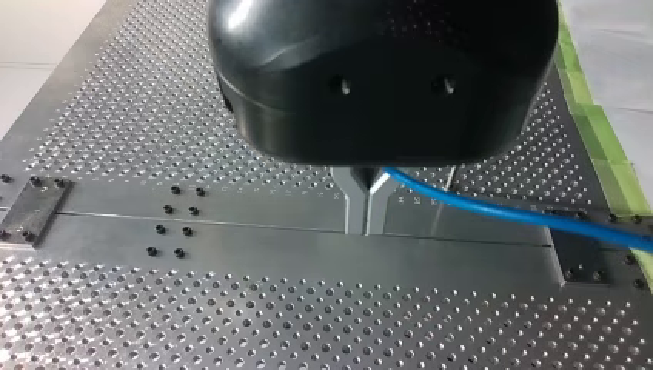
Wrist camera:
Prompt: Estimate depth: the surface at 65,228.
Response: The surface at 65,228 appears at a camera distance of 53.4 centimetres.

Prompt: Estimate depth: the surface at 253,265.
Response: The surface at 253,265 appears at a camera distance of 50.7 centimetres.

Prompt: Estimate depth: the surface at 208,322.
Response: The surface at 208,322 appears at a camera distance of 46.7 centimetres.

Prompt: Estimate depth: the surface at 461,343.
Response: The surface at 461,343 appears at a camera distance of 45.7 centimetres.

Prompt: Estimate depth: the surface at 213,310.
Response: The surface at 213,310 appears at a camera distance of 47.3 centimetres.

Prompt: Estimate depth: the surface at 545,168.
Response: The surface at 545,168 appears at a camera distance of 61.2 centimetres.

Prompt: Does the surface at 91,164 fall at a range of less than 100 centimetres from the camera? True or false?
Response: True

